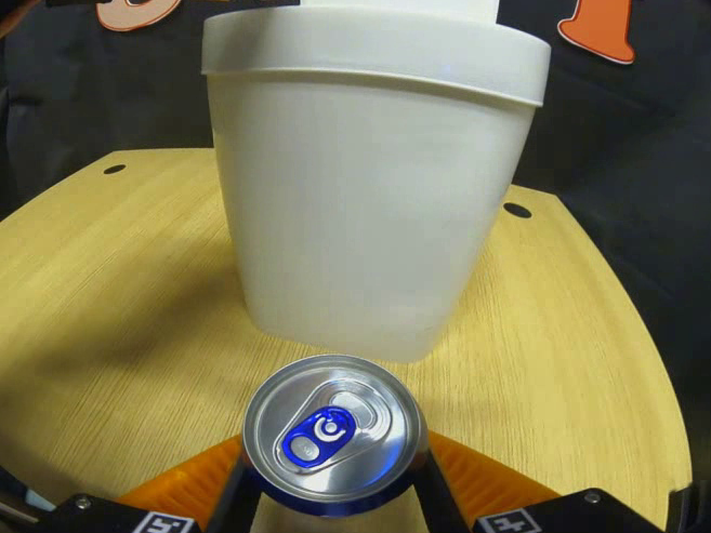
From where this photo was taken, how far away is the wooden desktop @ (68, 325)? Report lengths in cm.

24.3

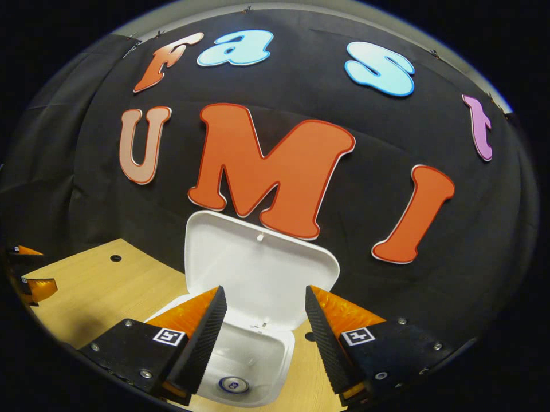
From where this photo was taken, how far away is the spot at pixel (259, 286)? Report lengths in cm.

20.2

